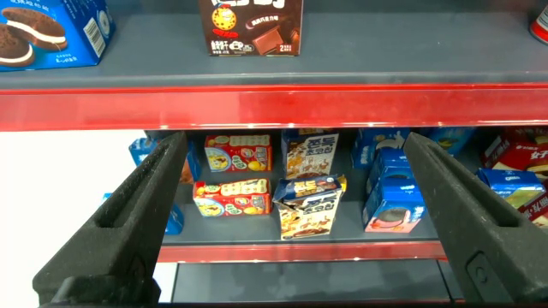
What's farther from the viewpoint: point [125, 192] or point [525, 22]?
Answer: Comparing point [525, 22] and point [125, 192], the more distant object is point [525, 22].
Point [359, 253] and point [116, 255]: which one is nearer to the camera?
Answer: In the depth comparison of point [359, 253] and point [116, 255], the closer one is point [116, 255].
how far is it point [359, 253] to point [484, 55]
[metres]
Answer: Between point [359, 253] and point [484, 55], the distance is 0.424 m.
